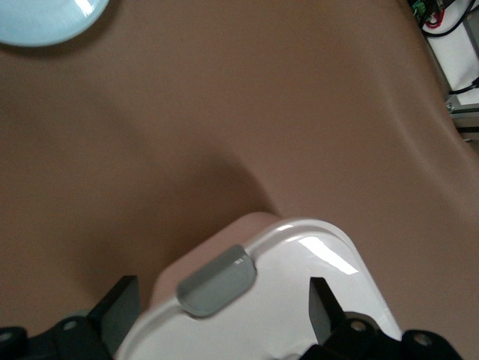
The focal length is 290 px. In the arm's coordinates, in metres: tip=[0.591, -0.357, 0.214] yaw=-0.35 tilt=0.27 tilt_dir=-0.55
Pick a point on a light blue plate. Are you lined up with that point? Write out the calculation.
Light blue plate: at (31, 22)
Where the gripper would land: (189, 209)
Offset right in the image ≈ -0.154 m
Offset up in the image ≈ 0.211 m
Image right, in the arm's axes = (cos(yaw), sin(yaw)) = (cos(-0.35), sin(-0.35)) = (0.939, -0.343)
Image up, in the arm's axes = (-sin(yaw), cos(yaw)) = (0.343, 0.939)
Move = offset right × image right + offset up × image up = -0.154 × (0.939, -0.343) + 0.211 × (0.343, 0.939) = (-0.072, 0.251) m
Target = tip + move = (0.591, -0.357) + (-0.072, 0.251) = (0.519, -0.106) m
Distance to move = √((-0.072)² + 0.251²) = 0.261 m
Lined up (within 0.02 m)? 0.261 ≥ 0.02, so no
